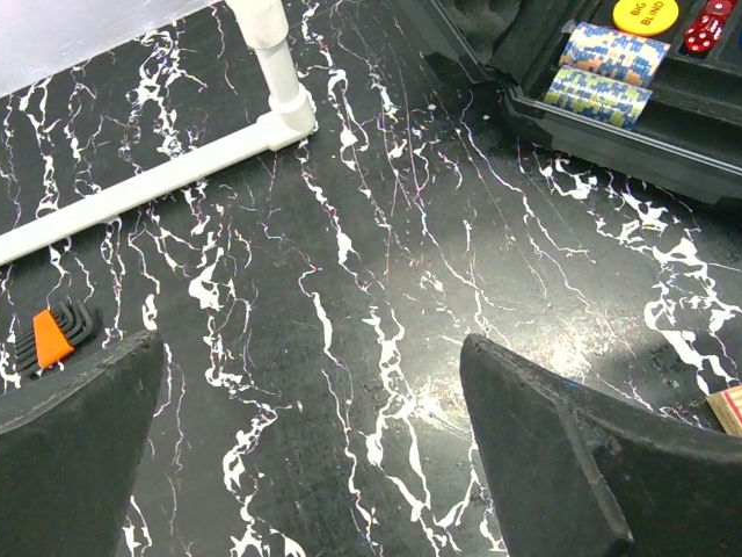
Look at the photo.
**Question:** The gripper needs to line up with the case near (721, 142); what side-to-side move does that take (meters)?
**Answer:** For the case near (721, 142): 0.299 m to the right.

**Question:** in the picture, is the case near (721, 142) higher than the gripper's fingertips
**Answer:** Yes.

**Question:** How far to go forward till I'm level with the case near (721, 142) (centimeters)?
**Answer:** Approx. 23.1 cm.

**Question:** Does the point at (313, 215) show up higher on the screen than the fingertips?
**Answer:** Yes.

